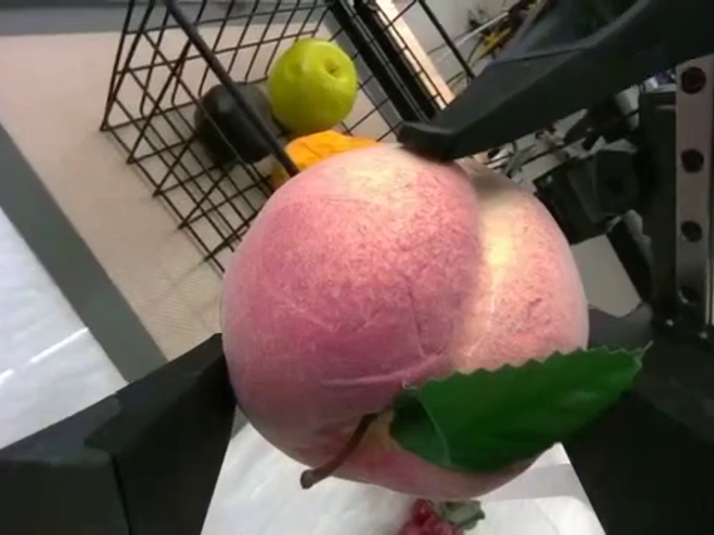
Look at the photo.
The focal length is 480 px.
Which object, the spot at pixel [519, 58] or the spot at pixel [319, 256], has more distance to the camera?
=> spot at pixel [519, 58]
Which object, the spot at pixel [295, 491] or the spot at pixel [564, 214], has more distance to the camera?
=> spot at pixel [564, 214]
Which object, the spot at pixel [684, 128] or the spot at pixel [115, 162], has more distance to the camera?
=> spot at pixel [115, 162]
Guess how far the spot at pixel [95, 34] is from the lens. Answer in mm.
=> 321
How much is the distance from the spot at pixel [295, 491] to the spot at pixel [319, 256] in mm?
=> 257
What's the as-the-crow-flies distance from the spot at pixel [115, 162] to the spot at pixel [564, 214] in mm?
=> 412
